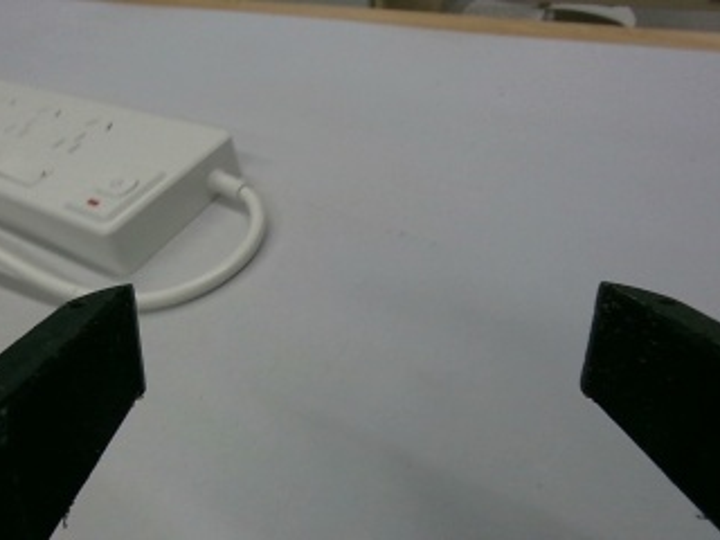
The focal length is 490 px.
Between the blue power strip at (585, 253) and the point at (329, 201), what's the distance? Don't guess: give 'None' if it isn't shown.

None

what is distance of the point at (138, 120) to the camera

255mm.

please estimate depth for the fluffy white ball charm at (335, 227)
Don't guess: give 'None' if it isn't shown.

None

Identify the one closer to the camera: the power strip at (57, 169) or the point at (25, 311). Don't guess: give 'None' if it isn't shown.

The point at (25, 311).

